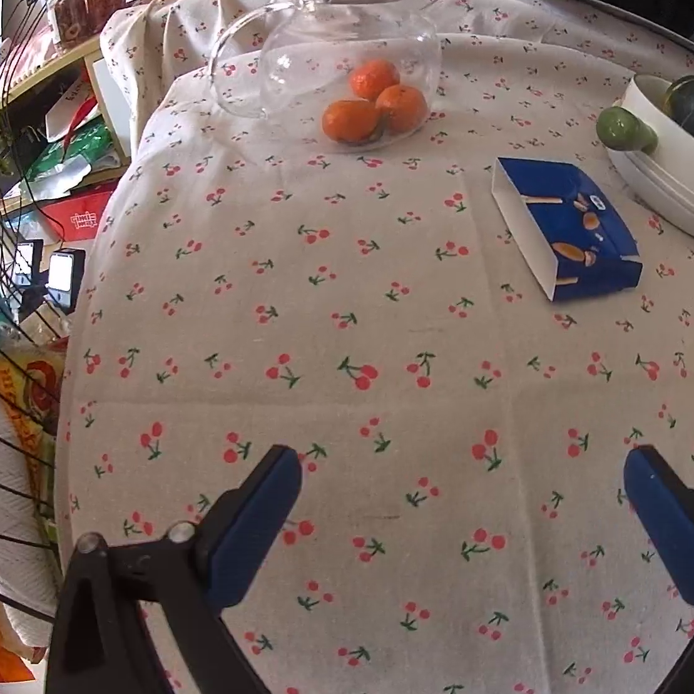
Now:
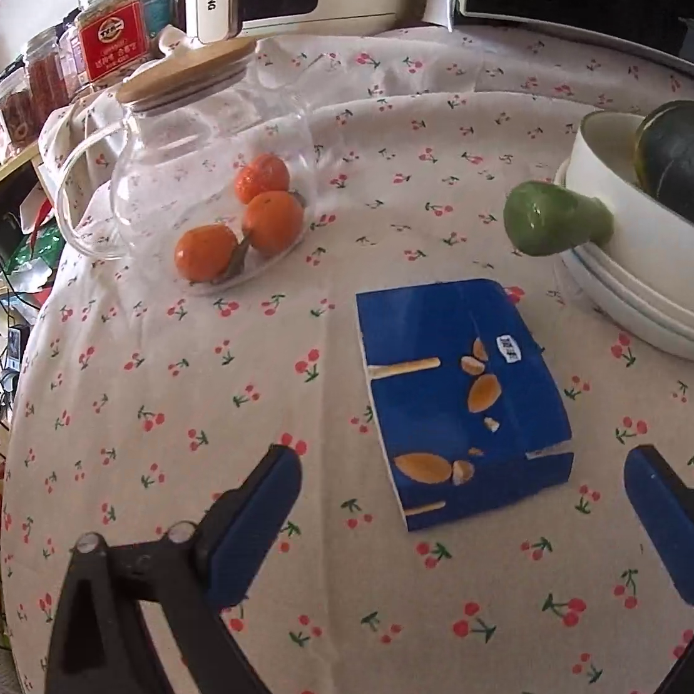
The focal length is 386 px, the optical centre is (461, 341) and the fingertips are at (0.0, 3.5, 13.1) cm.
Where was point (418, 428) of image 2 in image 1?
[560, 231]
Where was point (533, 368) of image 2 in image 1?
[612, 215]
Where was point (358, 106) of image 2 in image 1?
[455, 37]
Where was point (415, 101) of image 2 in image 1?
[500, 42]
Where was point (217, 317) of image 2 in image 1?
[364, 167]
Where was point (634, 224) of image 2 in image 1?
[669, 143]
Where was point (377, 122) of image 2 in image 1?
[468, 52]
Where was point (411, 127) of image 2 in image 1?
[492, 61]
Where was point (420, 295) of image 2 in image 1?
[539, 165]
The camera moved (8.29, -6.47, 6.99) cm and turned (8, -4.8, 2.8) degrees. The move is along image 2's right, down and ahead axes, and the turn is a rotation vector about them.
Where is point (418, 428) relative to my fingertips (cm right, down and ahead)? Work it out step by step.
In image 1: (560, 231)
Lens distortion: small
With the camera's turn undone = (560, 231) rotated by (-8, 4.8, -2.8) degrees = (588, 280)
Disparity in x = 588 - 418 = 170 px
Pixels from centre = 588 - 461 = 127 px
Depth = (focal length * move right - pixels from centre * move ahead) / disparity = (386 * 8.29 - 127 * 6.99) / 170 = (3199.94 - 887.73) / 170 = 2312.21 / 170 = 13.6 cm
Right of the camera = (x - centre x) * depth / focal length = (418 - 461) * 13.6 / 386 = -1.5 cm
Down from the camera = (y - centre y) * depth / focal length = (428 - 341) * 13.6 / 386 = 3.1 cm
From the fingertips = (right, down, depth) - fingertips = (-1.5, 3.1, 13.6) - (0.0, 3.5, 13.1) = (-1.5, -0.4, 0.5) cm
Between the fingers? maybe
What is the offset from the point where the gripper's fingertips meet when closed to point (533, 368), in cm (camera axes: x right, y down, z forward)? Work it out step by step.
In image 1: (612, 215)
Lens distortion: too large to triangulate
Estimated depth ≈ 15.2 cm
Right of the camera = (x - centre x) * depth / focal length = (533 - 461) * 15.2 / 386 = 2.8 cm
Down from the camera = (y - centre y) * depth / focal length = (368 - 341) * 15.2 / 386 = 1.1 cm
From the fingertips = (right, down, depth) - fingertips = (2.8, 1.1, 15.2) - (0.0, 3.5, 13.1) = (2.8, -2.4, 2.1) cm
Between the fingers? no
